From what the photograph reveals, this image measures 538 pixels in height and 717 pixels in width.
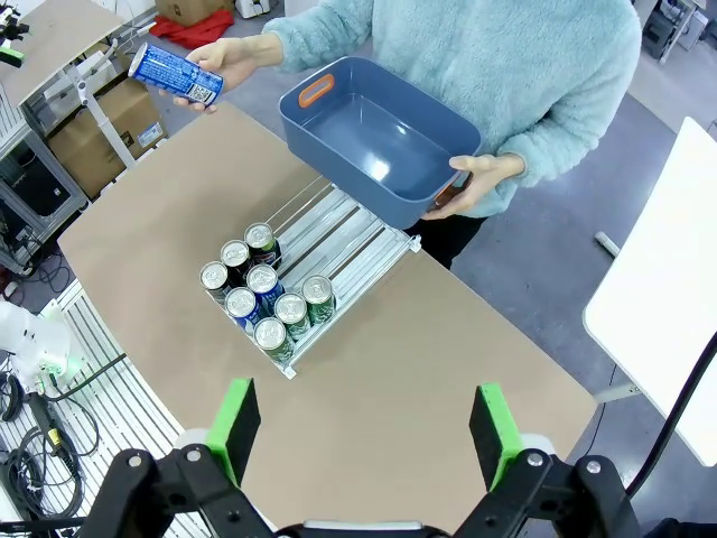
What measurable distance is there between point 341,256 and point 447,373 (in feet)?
1.033

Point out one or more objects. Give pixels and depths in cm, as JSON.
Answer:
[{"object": "tub", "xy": [370, 128], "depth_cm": 67.0}, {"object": "blue can", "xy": [175, 73], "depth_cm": 45.3}]

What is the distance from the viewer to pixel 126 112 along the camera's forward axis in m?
1.671

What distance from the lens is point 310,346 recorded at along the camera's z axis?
0.751 metres

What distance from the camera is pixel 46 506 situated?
2.261 ft

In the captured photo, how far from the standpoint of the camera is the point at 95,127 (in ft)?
5.326

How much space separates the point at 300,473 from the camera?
66.4 cm

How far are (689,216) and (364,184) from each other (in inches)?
41.74

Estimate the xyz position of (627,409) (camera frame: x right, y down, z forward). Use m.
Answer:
(1.309, 0.628, 1.568)

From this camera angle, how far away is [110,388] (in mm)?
828

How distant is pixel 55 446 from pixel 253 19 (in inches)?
114.28

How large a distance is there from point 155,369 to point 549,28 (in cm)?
90.8

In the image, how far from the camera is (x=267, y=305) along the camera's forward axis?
0.682 metres

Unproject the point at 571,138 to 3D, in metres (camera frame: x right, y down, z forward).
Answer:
(0.369, -0.242, 0.595)

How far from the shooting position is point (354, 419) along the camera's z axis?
703mm

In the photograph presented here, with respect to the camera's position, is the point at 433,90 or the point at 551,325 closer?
the point at 433,90

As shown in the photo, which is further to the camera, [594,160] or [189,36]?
[189,36]

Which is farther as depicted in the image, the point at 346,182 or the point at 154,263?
the point at 154,263
